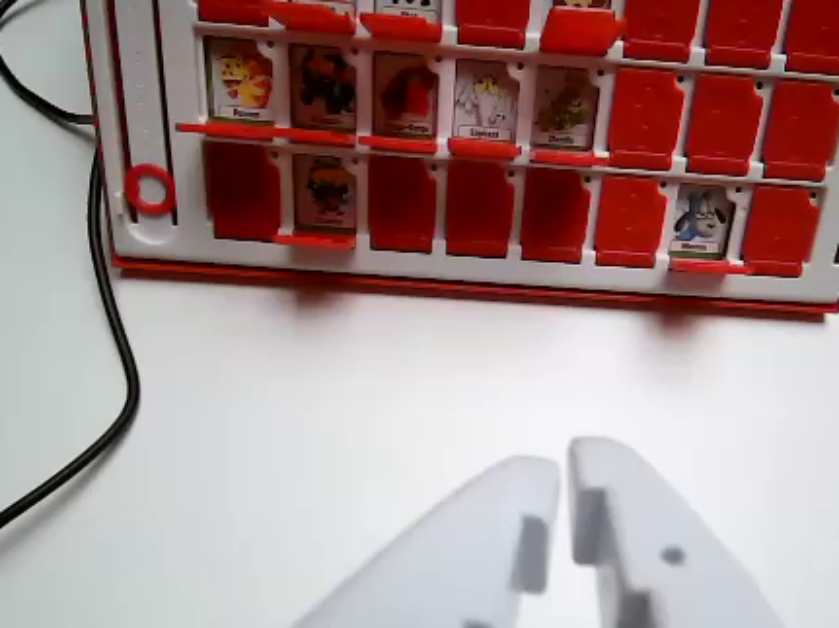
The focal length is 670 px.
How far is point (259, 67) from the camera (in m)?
0.254
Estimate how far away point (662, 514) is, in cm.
8.1
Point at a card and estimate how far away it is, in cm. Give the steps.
Pixel: (567, 96)
Endpoints: (536, 105), (596, 111)
Apparent size = √((596 - 536)² + (111 - 105)²) = 60 px
Physical size ≈ 2.4 cm
Distance from the camera = focal length × physical size / apparent size = 670 × 2.4 / 60 = 26.8 cm
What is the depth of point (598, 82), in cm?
25.9
